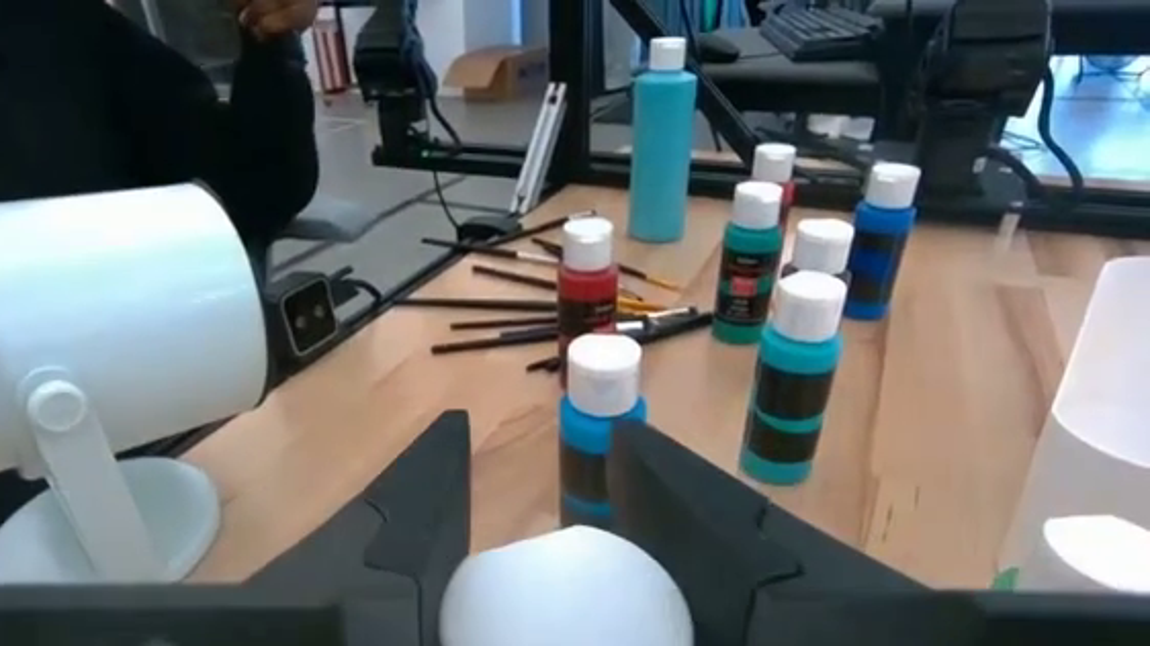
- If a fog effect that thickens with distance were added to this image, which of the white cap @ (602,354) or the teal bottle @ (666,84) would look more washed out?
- The teal bottle.
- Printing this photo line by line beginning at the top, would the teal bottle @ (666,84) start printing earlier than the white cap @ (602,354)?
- Yes.
